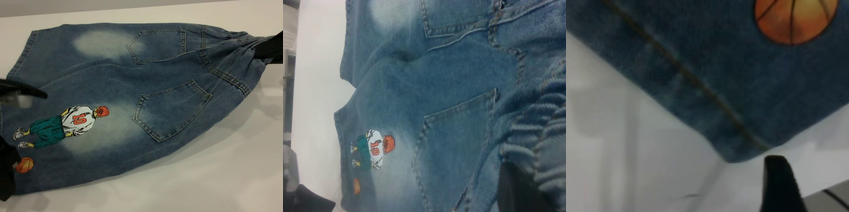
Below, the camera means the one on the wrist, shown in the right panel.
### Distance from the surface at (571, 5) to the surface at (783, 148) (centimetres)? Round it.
Around 11 centimetres, point to point.

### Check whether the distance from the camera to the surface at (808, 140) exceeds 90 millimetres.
Yep

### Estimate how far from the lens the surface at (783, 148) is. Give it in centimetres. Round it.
Looks like 17 centimetres.

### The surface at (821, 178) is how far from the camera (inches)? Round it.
Depth: 7 inches.

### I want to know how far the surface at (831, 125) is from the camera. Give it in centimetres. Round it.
Roughly 17 centimetres.

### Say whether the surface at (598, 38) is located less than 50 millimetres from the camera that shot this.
Nope

